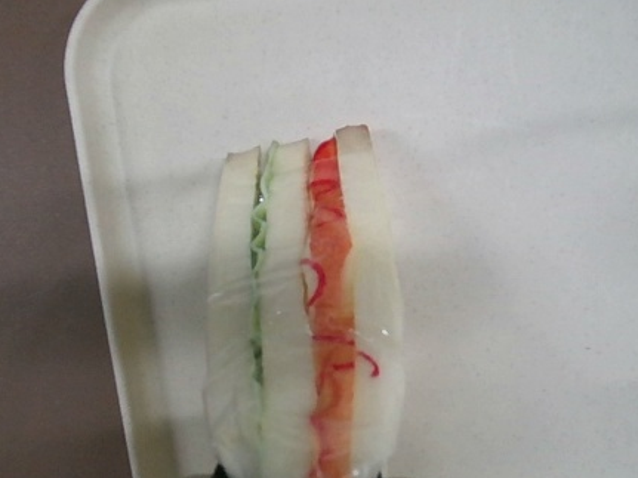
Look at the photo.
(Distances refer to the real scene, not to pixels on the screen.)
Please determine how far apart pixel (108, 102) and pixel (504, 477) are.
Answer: 0.190 m.
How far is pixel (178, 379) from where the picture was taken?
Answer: 0.204 m.
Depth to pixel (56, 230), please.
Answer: 0.208 m.
